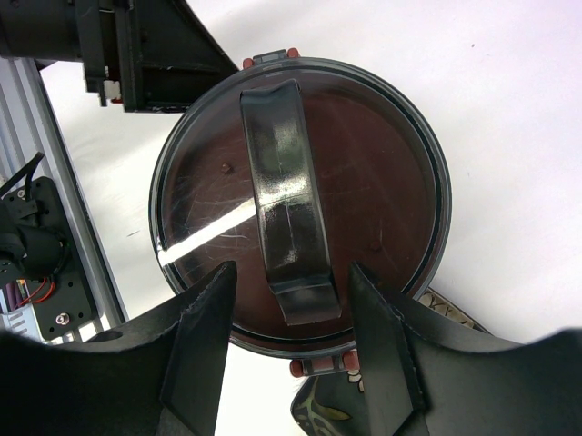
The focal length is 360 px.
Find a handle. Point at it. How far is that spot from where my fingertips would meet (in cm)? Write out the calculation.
Where the fingertips would meet: at (290, 268), depth ≈ 14.9 cm
Handle: at (292, 231), depth ≈ 11.6 cm
Ahead = object depth - fingertip depth = 11.6 - 14.9 = -3.3 cm
Right of the fingertips ≈ 0.1 cm
Down from the fingertips ≈ -1.6 cm
Distance = √(ahead² + right² + down²) = √((-3.3)² + 0.1² + (-1.6)²) = 3.7 cm
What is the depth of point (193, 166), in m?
0.165
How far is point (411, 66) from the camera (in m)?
0.425
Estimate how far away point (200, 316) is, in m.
0.096
